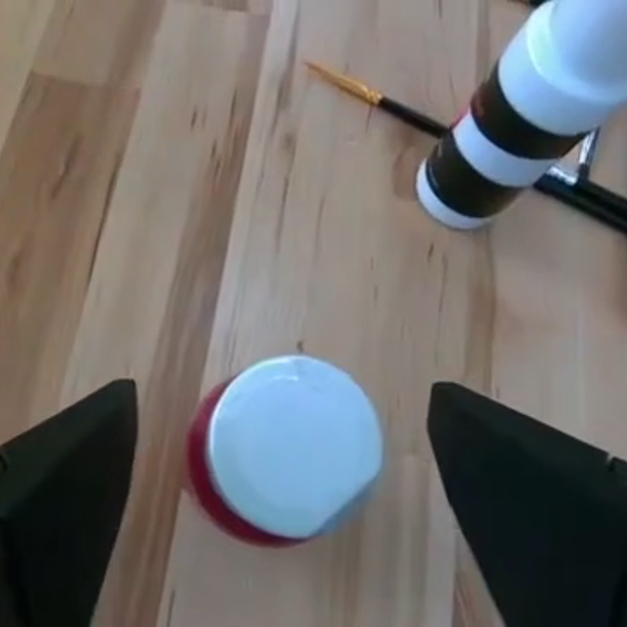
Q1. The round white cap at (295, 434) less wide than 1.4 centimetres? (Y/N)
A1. N

